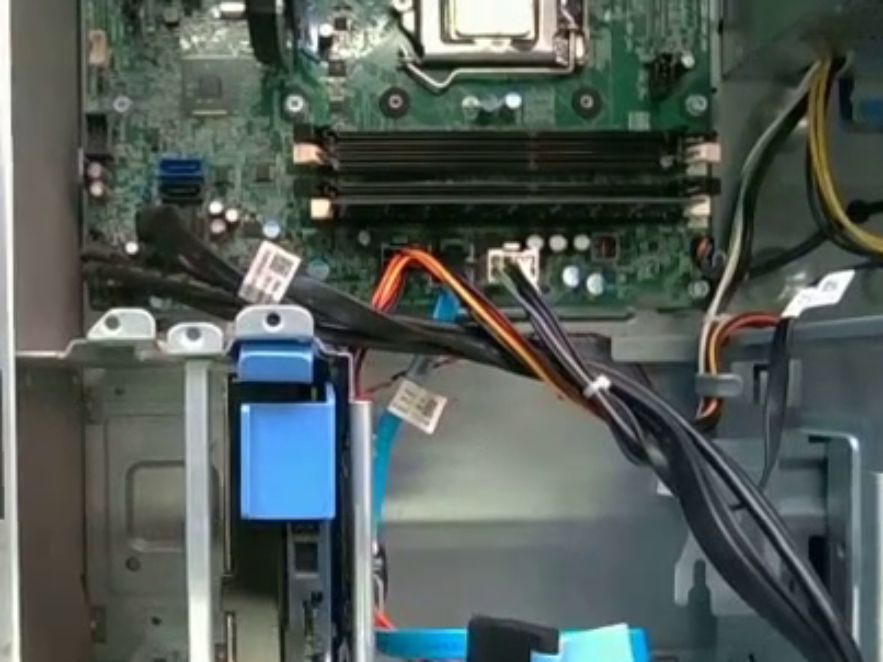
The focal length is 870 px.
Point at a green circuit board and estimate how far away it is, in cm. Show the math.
Position in the image: (176, 80)
Edges: (84, 85), (713, 85)
Apparent span = 713 - 84 = 629 px
Real span ≈ 24.6 cm
Depth = focal length · real span / apparent span = 870 · 24.6 / 629 = 34.0 cm
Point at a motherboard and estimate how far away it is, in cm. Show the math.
Position in the image: (356, 58)
Edges: (84, 85), (713, 85)
Apparent span = 713 - 84 = 629 px
Real span ≈ 24.6 cm
Depth = focal length · real span / apparent span = 870 · 24.6 / 629 = 34.0 cm
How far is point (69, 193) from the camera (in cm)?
31.1
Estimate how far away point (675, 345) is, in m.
0.345
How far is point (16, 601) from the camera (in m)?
0.185
